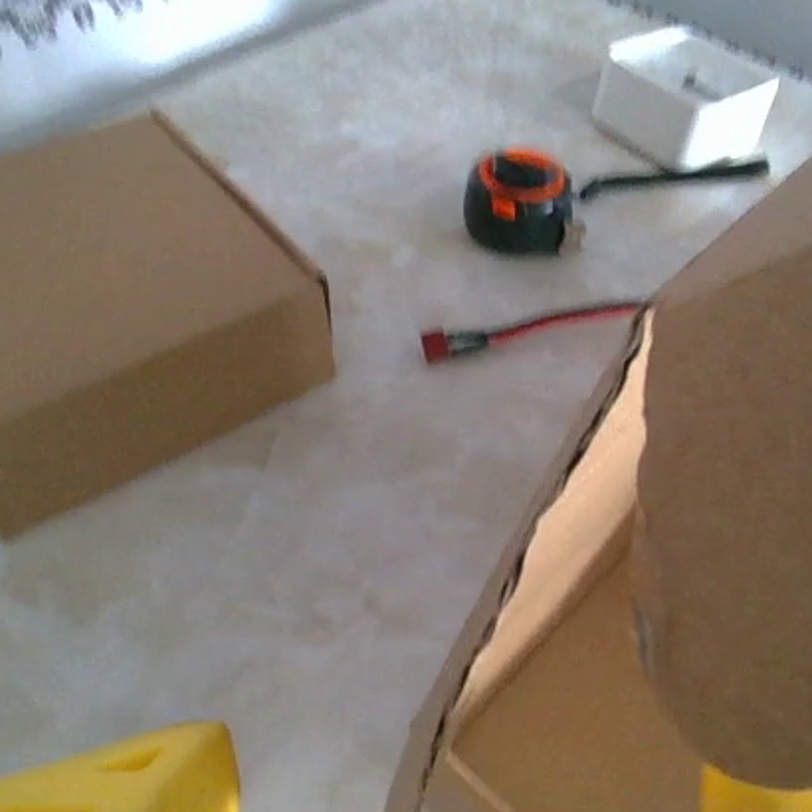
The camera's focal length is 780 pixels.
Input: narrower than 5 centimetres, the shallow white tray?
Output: no
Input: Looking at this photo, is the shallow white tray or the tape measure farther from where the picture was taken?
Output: shallow white tray
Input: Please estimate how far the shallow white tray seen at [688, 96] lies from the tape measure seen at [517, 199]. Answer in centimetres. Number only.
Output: 15.0
